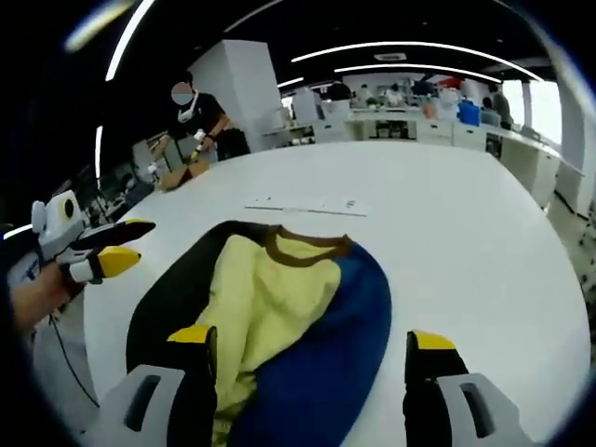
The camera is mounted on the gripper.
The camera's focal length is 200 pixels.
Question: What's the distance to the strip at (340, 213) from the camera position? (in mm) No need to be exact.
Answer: 347 millimetres.

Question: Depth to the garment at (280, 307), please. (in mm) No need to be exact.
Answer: 179 millimetres.

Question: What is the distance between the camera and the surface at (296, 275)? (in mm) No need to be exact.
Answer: 230 millimetres.

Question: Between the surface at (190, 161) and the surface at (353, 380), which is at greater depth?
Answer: The surface at (190, 161).

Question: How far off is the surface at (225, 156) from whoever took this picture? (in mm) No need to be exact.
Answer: 1377 millimetres.

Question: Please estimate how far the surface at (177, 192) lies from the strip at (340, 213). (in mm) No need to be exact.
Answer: 970 millimetres.

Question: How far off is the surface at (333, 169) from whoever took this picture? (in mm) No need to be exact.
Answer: 534 millimetres.

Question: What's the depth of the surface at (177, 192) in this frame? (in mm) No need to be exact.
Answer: 891 millimetres.

